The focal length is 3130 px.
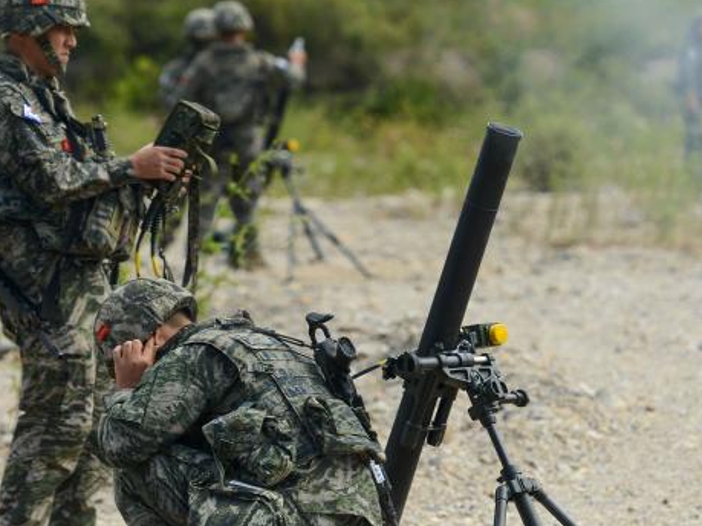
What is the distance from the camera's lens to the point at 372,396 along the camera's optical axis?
12924 mm

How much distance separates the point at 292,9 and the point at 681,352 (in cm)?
2915

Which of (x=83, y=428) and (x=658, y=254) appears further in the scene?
(x=658, y=254)

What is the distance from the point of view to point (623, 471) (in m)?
11.5

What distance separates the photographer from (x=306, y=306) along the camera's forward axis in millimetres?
16080

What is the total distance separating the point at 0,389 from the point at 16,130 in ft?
17.4

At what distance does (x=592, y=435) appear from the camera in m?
12.1

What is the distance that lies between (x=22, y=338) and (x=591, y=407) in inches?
162

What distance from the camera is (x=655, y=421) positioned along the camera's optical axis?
1240cm

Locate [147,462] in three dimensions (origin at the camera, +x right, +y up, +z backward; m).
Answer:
(-0.48, -0.47, -7.32)

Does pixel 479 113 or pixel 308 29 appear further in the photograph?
pixel 308 29

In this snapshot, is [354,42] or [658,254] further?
[354,42]

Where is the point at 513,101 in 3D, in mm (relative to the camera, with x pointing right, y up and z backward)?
(1950, 1940, -37632)

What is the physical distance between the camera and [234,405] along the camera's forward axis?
7.16 m

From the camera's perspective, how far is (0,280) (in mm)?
8721

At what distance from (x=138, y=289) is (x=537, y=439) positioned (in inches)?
182

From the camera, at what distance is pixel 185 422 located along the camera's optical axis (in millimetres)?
7082

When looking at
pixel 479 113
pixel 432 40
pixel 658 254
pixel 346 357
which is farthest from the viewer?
pixel 432 40

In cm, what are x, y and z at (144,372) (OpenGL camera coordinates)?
(-49, -26, -737)

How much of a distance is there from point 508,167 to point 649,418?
528 centimetres

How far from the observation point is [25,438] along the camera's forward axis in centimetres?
883

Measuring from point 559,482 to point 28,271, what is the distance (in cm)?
316

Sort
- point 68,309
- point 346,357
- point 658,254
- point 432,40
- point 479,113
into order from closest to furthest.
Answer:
point 346,357 → point 68,309 → point 658,254 → point 479,113 → point 432,40
